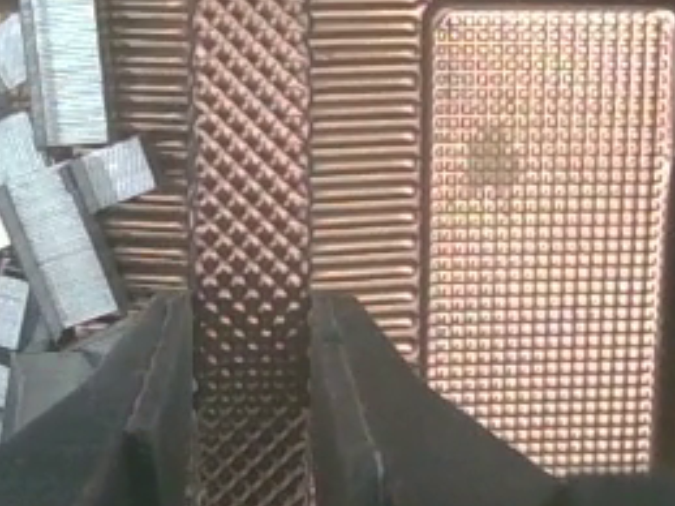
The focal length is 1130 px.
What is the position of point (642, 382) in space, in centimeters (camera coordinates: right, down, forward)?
(5.3, 2.2, 20.5)

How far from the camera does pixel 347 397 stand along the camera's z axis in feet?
0.368

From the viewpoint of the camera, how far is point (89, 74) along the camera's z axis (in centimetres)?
17.5

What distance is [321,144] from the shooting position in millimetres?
188

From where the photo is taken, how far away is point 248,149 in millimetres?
152

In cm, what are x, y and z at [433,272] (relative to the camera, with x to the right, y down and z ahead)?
(1.6, 0.3, 19.6)

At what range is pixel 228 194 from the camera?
152 millimetres

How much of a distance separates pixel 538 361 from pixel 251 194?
0.072 meters

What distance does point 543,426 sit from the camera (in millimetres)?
203

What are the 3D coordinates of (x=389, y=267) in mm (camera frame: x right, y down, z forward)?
(8, 2, 194)

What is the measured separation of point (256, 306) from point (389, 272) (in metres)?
0.043

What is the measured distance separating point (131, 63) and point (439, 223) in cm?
5.8

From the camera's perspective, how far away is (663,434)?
208 millimetres

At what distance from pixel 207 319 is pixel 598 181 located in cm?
7.8

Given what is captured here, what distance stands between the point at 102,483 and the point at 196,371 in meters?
0.069

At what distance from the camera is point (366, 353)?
0.124 metres

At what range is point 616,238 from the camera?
0.199 meters
